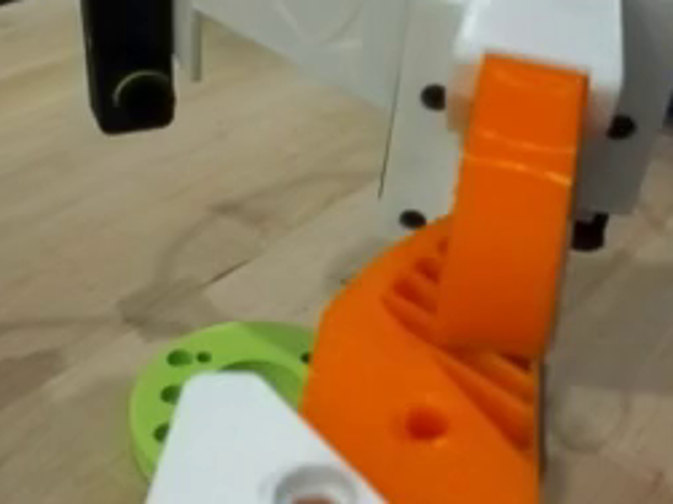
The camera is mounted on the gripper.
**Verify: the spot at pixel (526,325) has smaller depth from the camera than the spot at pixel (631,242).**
yes

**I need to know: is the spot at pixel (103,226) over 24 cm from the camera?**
yes

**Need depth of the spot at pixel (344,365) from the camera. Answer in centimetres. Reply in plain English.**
10.3 cm.

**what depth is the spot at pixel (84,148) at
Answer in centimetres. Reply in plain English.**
Close to 53.1 cm.

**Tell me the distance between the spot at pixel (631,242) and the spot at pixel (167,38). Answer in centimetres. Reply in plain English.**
roughly 28.5 cm

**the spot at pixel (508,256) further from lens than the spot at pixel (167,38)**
no

